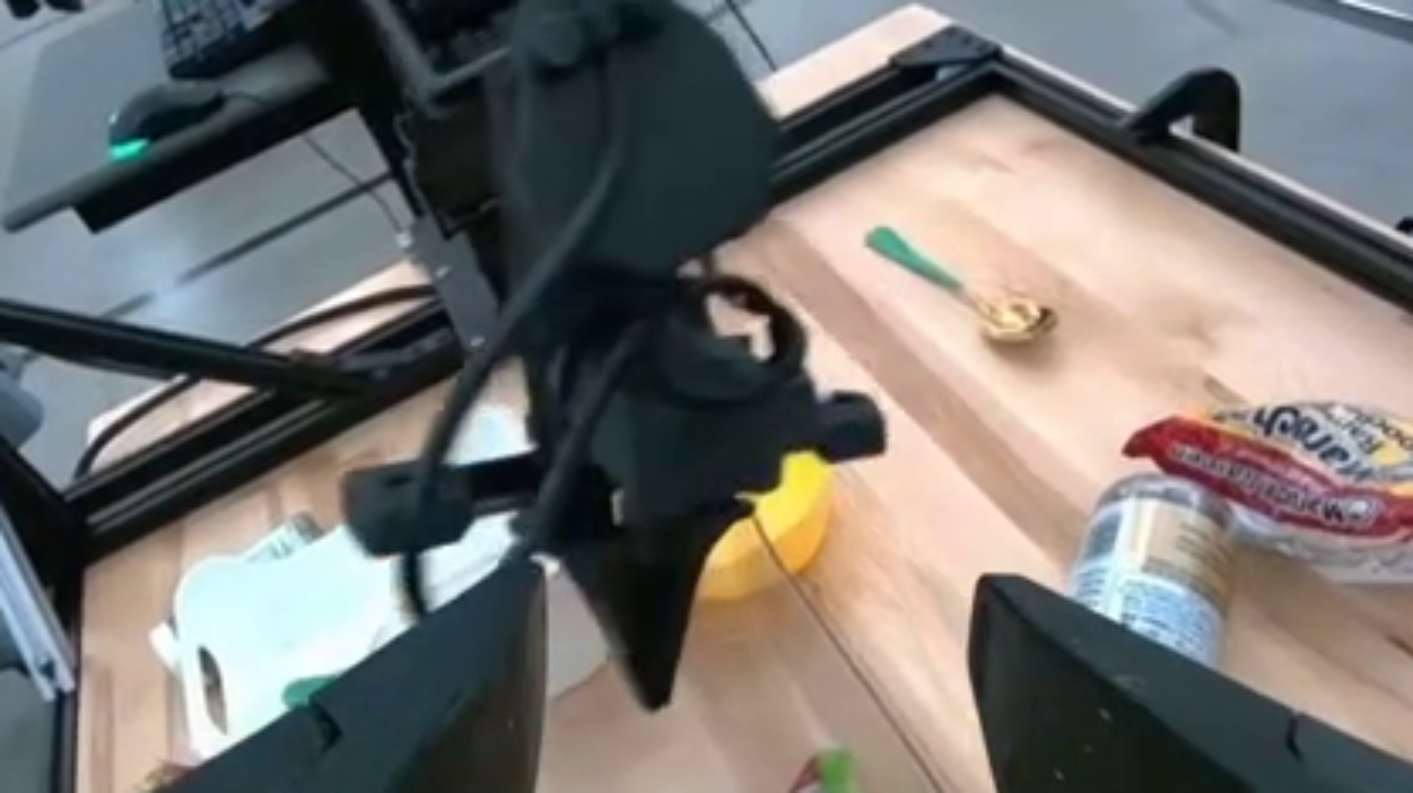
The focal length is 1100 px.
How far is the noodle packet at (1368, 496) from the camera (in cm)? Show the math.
True size ≈ 6.6 cm
Edges: (1343, 581), (1391, 419)
Size in the image = sqrt((1391 - 1343)^2 + (581 - 419)^2) = 169 px
Distance from the camera = focal length * true size / size in the image = 1100 * 6.6 / 169 = 43.0 cm
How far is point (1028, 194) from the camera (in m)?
0.71
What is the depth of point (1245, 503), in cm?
44.4
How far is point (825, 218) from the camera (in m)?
0.76
